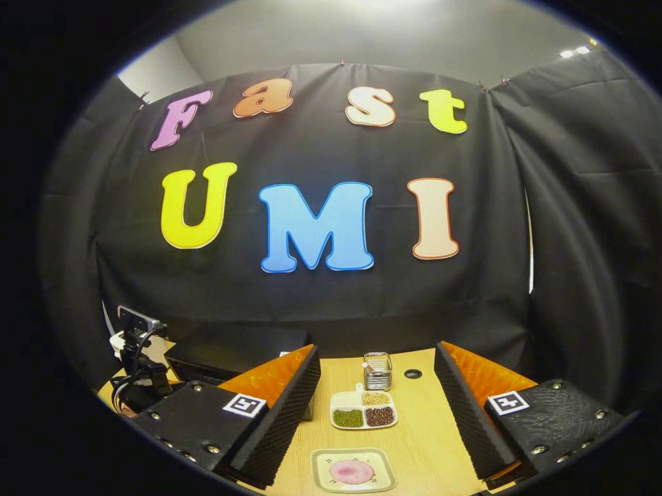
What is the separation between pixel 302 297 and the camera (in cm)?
78.0

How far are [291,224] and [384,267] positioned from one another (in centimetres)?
35.6

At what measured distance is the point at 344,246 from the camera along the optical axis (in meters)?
0.759

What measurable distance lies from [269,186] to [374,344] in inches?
29.80

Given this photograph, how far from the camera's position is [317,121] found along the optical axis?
2.402 ft

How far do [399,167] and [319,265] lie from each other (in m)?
0.482

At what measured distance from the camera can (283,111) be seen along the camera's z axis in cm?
72.4

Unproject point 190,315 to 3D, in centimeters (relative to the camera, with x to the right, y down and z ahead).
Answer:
(-58.3, 29.4, 76.6)

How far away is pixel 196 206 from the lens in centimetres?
75.9

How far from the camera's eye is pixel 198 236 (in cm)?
74.3

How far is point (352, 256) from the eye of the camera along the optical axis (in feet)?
2.515

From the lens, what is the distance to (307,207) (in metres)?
0.742

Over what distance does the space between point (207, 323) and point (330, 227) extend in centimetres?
65.1

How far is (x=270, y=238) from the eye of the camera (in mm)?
746

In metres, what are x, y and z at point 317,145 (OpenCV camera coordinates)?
(-0.062, -0.410, 0.744)

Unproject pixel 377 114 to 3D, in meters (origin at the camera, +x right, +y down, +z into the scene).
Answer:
(0.147, -0.582, 0.726)

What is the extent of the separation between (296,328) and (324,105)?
95.9 cm

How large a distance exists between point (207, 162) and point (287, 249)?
52.2 centimetres
